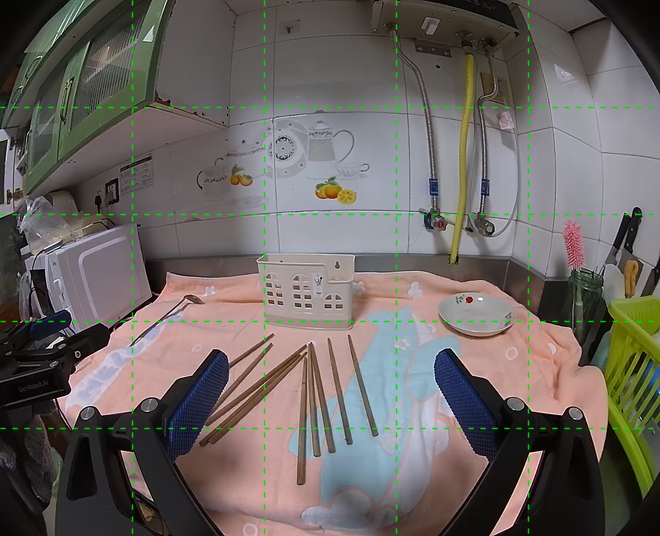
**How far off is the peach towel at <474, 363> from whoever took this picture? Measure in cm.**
I'd estimate 37.5 cm.

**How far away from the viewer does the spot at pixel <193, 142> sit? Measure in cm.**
55.4 cm or so.

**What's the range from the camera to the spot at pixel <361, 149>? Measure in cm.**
About 54.2 cm.

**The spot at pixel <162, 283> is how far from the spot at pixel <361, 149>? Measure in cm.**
The distance is about 70.6 cm.

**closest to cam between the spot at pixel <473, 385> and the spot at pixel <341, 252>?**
It's the spot at pixel <473, 385>.

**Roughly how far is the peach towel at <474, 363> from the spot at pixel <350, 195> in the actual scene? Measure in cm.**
Just about 45.6 cm.

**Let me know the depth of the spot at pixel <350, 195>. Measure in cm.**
58.5 cm or so.

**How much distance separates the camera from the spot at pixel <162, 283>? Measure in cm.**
69.1 cm, roughly.

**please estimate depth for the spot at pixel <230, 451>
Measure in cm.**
Somewhere near 24.5 cm.

